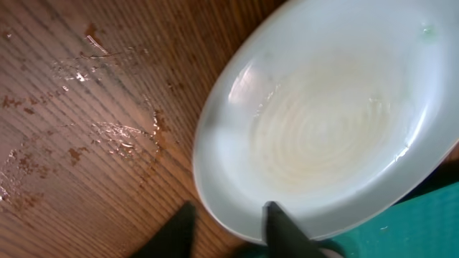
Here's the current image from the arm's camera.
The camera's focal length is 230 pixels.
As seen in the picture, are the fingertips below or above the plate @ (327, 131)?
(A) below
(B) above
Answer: A
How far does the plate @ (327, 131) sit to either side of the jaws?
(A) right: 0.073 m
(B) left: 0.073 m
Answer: A
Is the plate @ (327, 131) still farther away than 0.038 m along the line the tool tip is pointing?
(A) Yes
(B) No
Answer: A
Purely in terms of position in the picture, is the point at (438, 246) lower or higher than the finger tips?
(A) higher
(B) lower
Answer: B
